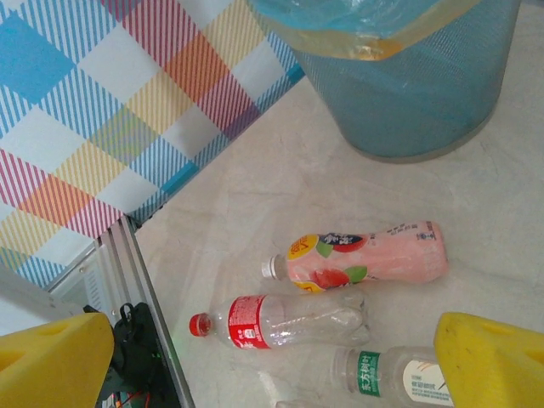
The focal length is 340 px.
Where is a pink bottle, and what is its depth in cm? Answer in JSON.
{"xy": [406, 252], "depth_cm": 33.7}
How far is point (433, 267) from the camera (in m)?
0.331
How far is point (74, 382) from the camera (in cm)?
7.7
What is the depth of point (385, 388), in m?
0.300
